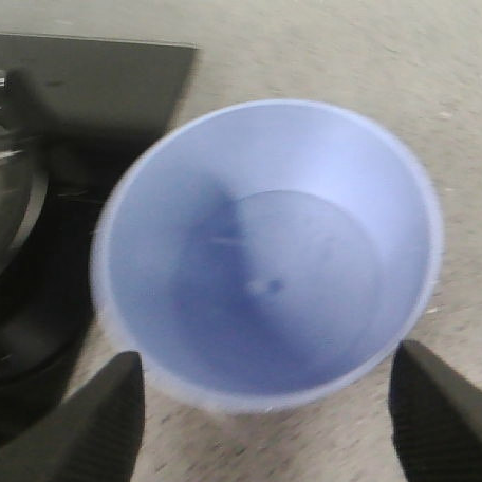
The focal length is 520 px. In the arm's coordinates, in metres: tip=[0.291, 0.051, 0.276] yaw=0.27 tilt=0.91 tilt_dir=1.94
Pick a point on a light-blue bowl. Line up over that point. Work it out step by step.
Light-blue bowl: pixel (266, 256)
Going straight down, the gripper lands at: (315, 472)
Gap right in the picture ≈ -0.018 m
Gap up in the picture ≈ 0.109 m
Picture right, in the arm's axes = (cos(yaw), sin(yaw)) = (cos(0.27), sin(0.27)) = (0.964, 0.267)
Picture up, in the arm's axes = (-sin(yaw), cos(yaw)) = (-0.267, 0.964)
Move = gap right * picture right + gap up * picture up = -0.018 * (0.964, 0.267) + 0.109 * (-0.267, 0.964) = (-0.046, 0.100) m
Goal = tip + move = (0.291, 0.051) + (-0.046, 0.100) = (0.245, 0.151) m
Distance to move = sqrt((-0.046)^2 + 0.100^2) = 0.110 m
Lined up already (within 0.02 m)? 0.110 >= 0.02, so no
